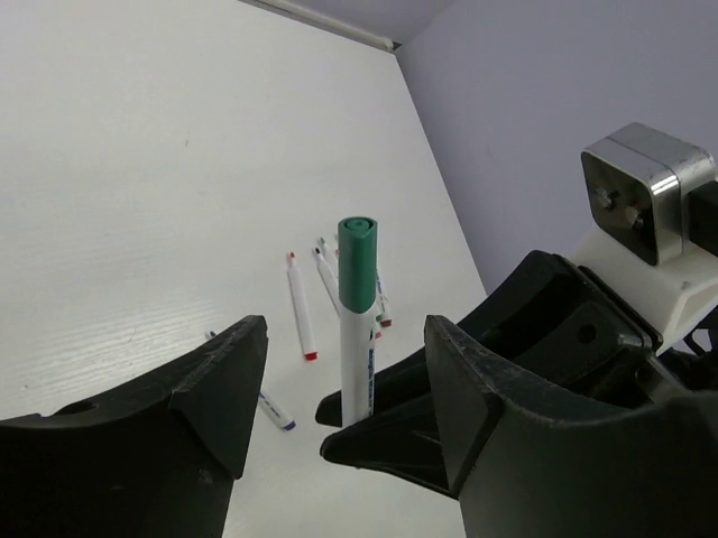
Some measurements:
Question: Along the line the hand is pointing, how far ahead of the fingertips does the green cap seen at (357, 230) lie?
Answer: about 1.0cm

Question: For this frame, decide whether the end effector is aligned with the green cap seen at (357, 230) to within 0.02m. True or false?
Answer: false

